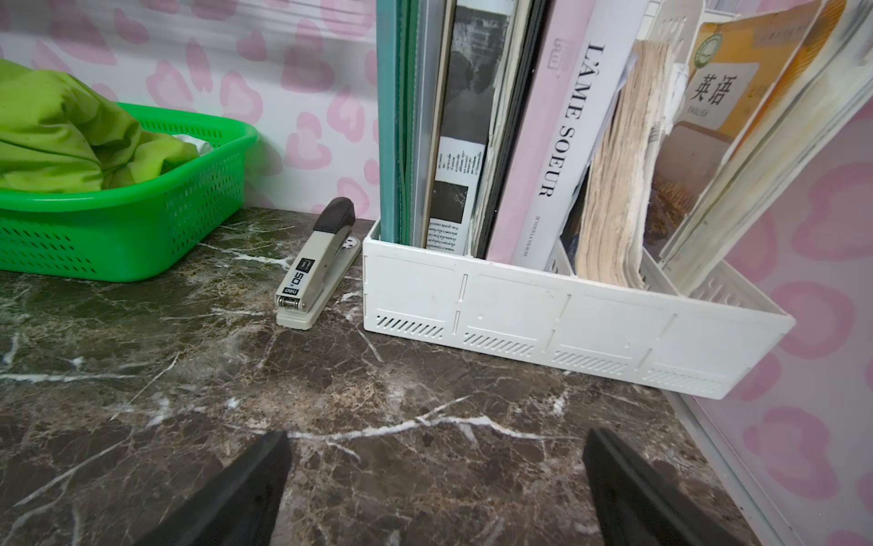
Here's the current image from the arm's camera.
> So if I just push forward from here, do I pass within 45mm of the stapler at (332, 249)?
no
> The green cloth at (74, 144): how far above or below the gripper axis, as the wrist camera sees it, in millimeters?
67mm up
> How far ahead, along the approach direction, is the stapler at (332, 249) from the gripper fingers, in millimeters?
approx. 226mm
> Side offset from my fingertips to the green cloth at (74, 144), in millimeters?
263mm left
> Forward distance along the gripper's pointing direction, fingertips to the green cloth at (74, 144), in millimeters?
approx. 172mm
